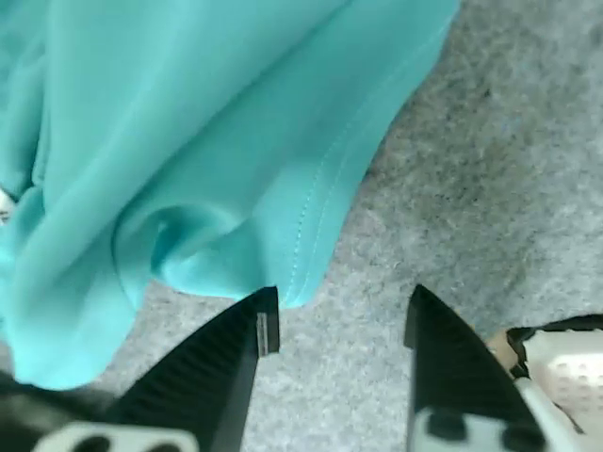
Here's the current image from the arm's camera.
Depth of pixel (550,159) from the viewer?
I'd estimate 14.4 centimeters.
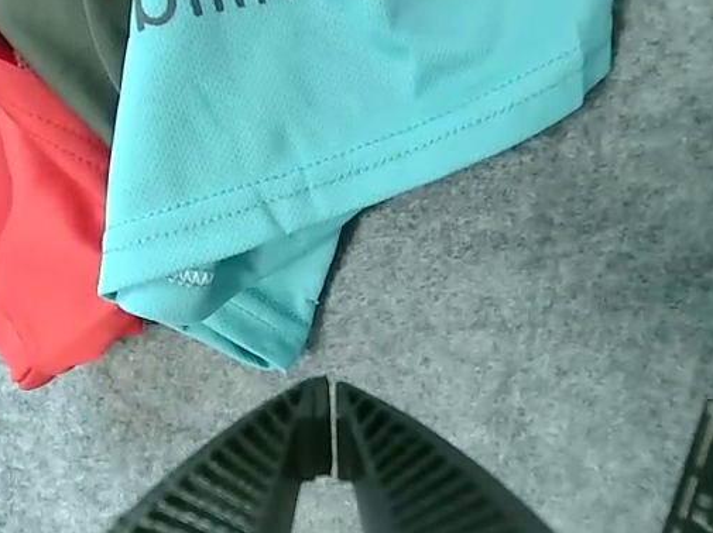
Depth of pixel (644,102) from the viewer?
I'd estimate 19.5 centimeters.
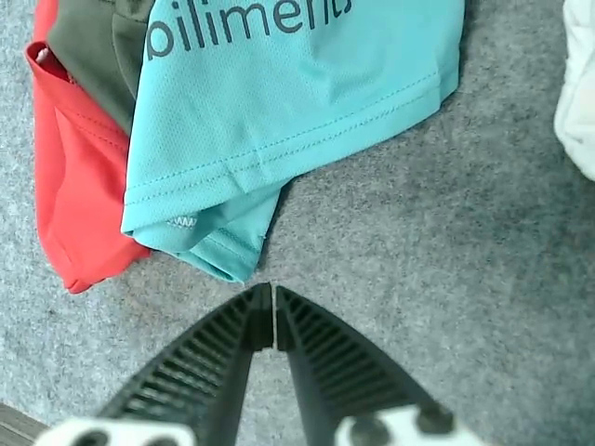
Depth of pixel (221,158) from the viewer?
I'd estimate 17.0 centimeters.
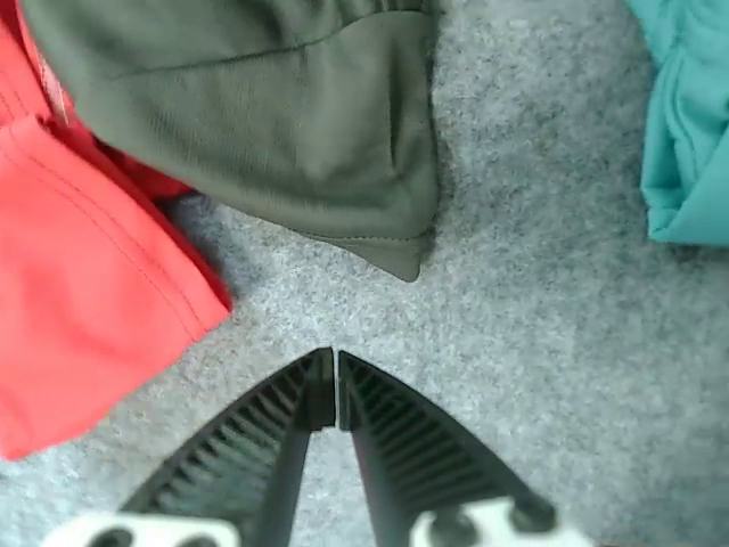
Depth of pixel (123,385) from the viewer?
I'd estimate 18.9 centimeters.
